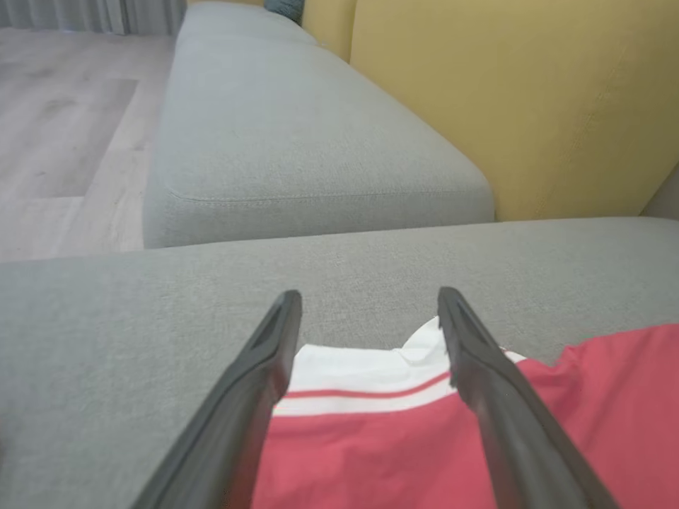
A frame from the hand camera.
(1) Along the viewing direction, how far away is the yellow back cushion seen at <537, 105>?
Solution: ~21.8in
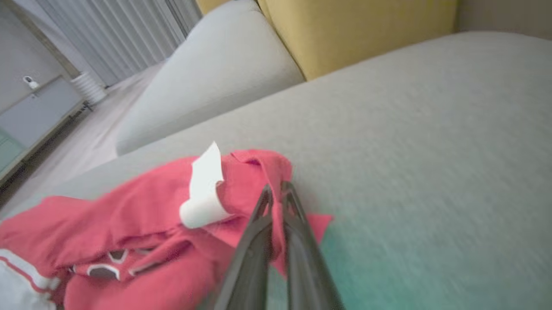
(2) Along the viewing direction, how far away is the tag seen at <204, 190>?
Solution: ~4.4in
